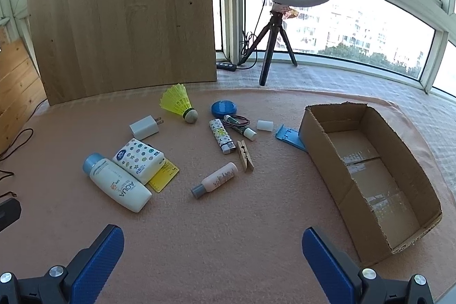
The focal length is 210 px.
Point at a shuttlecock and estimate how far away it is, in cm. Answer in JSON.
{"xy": [175, 101], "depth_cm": 39.2}
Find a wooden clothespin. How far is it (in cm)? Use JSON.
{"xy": [244, 154], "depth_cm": 32.9}
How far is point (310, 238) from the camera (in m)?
0.094
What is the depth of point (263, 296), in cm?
20.4
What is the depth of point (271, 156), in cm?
33.8
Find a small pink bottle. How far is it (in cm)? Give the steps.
Location: (219, 177)
Endpoints: (193, 194), (236, 166)
Apparent size = √((236 − 193)² + (194 − 166)²) = 51 px
True size ≈ 7.2 cm
Distance from the camera = focal length × true size ÷ apparent size = 210 × 7.2 ÷ 51 = 29.6 cm
